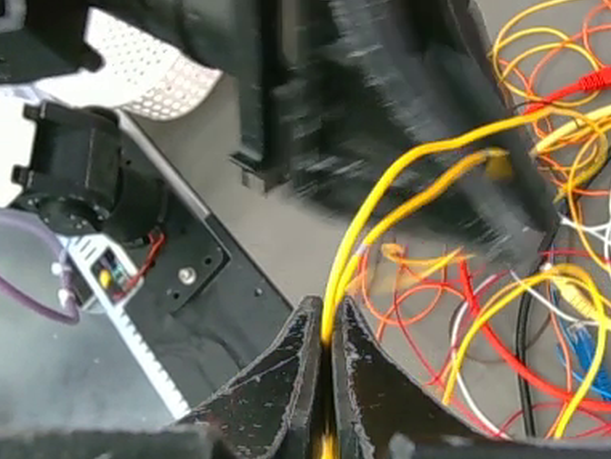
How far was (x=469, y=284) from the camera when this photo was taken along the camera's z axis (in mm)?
435

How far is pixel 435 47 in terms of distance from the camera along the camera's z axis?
0.622 ft

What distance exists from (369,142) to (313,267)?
0.297 metres

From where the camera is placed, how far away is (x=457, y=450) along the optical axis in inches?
1.29

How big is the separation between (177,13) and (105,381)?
41.4 cm

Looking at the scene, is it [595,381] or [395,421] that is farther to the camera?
[595,381]

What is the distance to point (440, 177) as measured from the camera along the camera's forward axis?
0.201 metres

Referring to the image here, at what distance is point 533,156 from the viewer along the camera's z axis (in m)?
0.204

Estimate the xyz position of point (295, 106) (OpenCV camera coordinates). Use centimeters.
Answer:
(-0.3, -3.9, 20.0)

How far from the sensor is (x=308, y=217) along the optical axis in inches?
20.13

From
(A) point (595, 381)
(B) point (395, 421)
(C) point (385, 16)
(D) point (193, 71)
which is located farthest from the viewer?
(D) point (193, 71)

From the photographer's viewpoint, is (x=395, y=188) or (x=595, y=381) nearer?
(x=395, y=188)

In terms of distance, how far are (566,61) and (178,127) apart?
1.129 feet

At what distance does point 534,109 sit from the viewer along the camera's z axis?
17.70 inches

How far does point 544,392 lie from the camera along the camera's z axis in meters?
0.400

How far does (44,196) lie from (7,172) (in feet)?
0.096

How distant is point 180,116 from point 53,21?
0.356 meters

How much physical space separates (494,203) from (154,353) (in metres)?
0.401

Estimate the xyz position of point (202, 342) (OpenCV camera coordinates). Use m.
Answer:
(-0.083, 0.092, 0.517)

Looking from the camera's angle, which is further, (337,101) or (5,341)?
(5,341)

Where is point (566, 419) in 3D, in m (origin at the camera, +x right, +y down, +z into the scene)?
(0.164, 0.119, 0.384)

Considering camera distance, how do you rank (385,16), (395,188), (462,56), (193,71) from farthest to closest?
(193,71) → (395,188) → (462,56) → (385,16)

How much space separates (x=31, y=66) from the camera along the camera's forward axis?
0.259 metres
